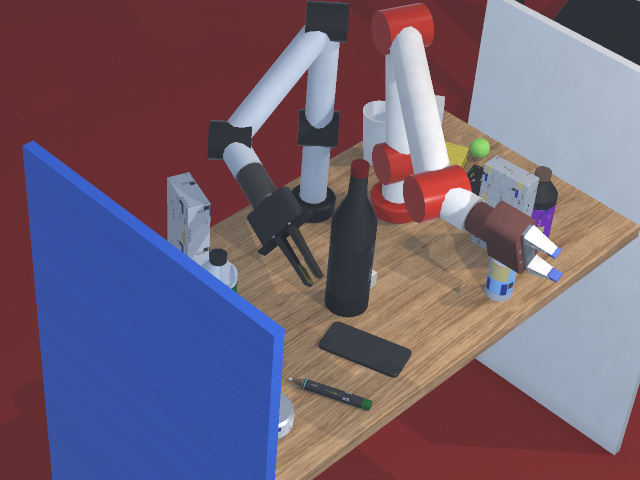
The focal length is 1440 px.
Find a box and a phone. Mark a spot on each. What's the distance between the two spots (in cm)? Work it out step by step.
Box: at (188, 217), depth ≈ 238.9 cm
Phone: at (365, 349), depth ≈ 239.5 cm
Offset in the image plane ≈ 36.7 cm
Depth offset = 239.5 - 238.9 = 0.6 cm
Total distance = √(offset in the image plane² + depth offset²) = √(36.7² + 0.6²) = 36.7 cm
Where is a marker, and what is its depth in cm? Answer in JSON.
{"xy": [333, 393], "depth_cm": 230.4}
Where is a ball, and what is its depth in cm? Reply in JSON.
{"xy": [479, 148], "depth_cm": 280.2}
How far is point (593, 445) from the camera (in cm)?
330.8
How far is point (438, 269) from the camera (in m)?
2.57
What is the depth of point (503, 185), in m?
2.51
